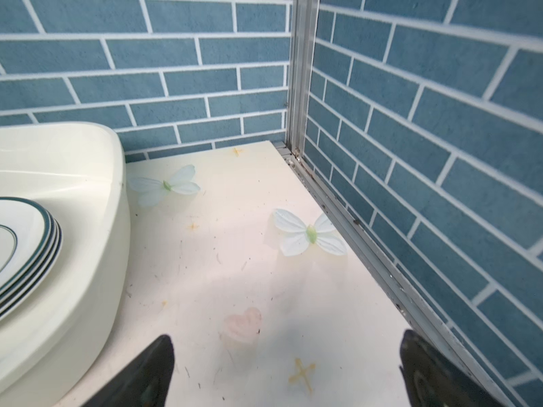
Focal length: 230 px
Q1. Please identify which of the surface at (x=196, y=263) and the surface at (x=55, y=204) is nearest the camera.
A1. the surface at (x=196, y=263)

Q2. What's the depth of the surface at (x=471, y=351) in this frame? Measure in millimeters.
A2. 238 mm

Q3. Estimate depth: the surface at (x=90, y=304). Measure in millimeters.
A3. 160 mm

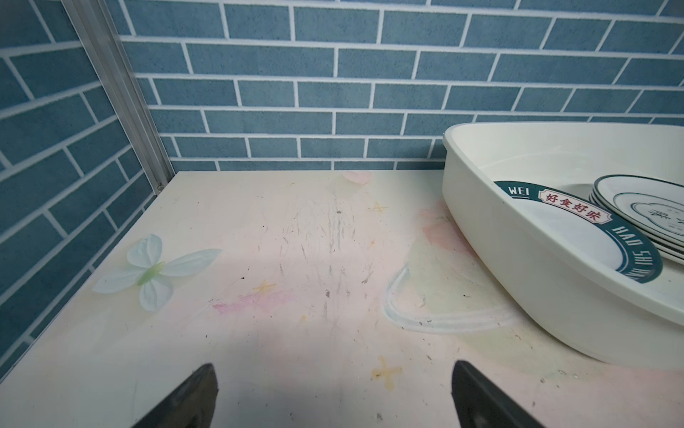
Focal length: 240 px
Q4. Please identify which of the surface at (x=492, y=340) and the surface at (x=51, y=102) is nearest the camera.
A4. the surface at (x=492, y=340)

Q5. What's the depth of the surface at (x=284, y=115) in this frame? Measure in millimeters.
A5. 411 mm

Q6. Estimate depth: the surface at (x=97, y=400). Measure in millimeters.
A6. 171 mm

